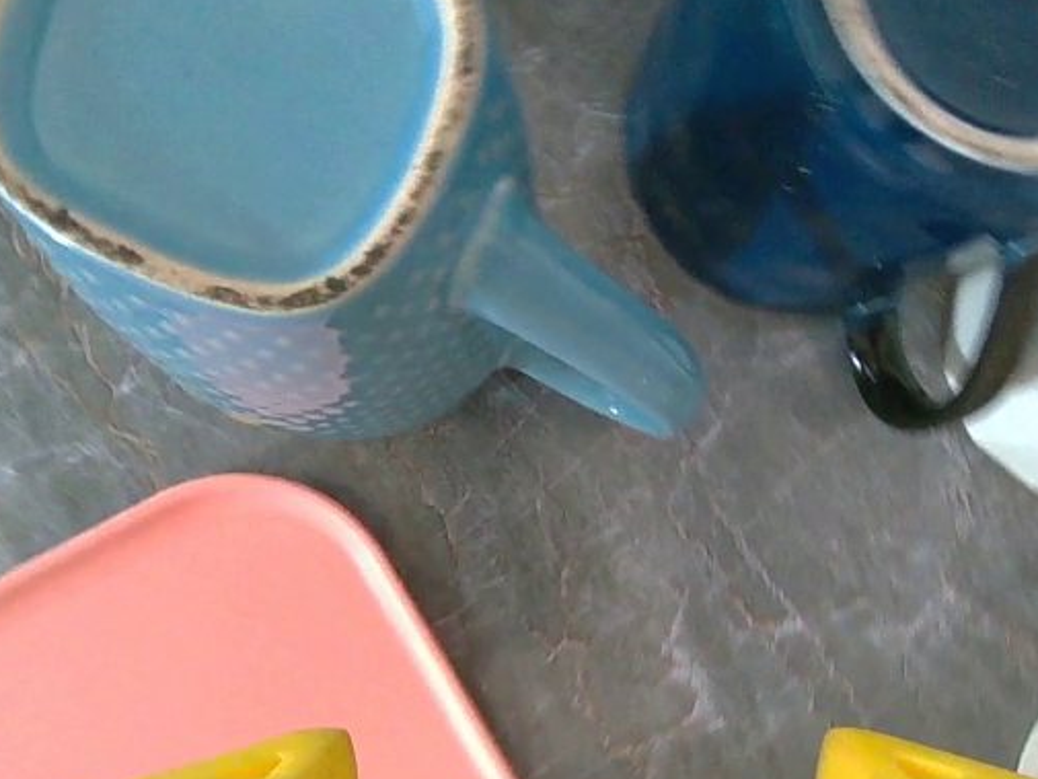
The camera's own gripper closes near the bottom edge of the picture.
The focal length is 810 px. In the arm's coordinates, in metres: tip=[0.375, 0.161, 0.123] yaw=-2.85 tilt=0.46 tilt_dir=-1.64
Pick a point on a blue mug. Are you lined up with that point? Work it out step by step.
Blue mug: at (251, 186)
Spot straight below the gripper: (514, 601)
Gap right in the picture ≈ -0.036 m
Gap up in the picture ≈ 0.066 m
Picture right, in the arm's axes = (cos(yaw), sin(yaw)) = (cos(-2.85), sin(-2.85)) = (-0.958, -0.287)
Picture up, in the arm's axes = (-sin(yaw), cos(yaw)) = (0.287, -0.958)
Move = gap right × picture right + gap up × picture up = -0.036 × (-0.958, -0.287) + 0.066 × (0.287, -0.958) = (0.053, -0.053) m
New position = tip + move = (0.375, 0.161) + (0.053, -0.053) = (0.428, 0.108) m
Length of the move = √(0.053² + (-0.053)²) = 0.075 m
Lined up (within 0.02 m)? 0.075 ≥ 0.02, so no
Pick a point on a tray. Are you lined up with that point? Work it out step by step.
Tray: at (169, 660)
Spot straight below the gripper: (514, 601)
Gap right in the picture ≈ -0.078 m
Gap up in the picture ≈ -0.010 m
Picture right, in the arm's axes = (cos(yaw), sin(yaw)) = (cos(-2.85), sin(-2.85)) = (-0.958, -0.287)
Picture up, in the arm's axes = (-sin(yaw), cos(yaw)) = (0.287, -0.958)
Move = gap right × picture right + gap up × picture up = -0.078 × (-0.958, -0.287) + (-0.010) × (0.287, -0.958) = (0.072, 0.032) m
New position = tip + move = (0.375, 0.161) + (0.072, 0.032) = (0.447, 0.193) m
Length of the move = √(0.072² + 0.032²) = 0.079 m
Lined up (within 0.02 m)? 0.079 ≥ 0.02, so no
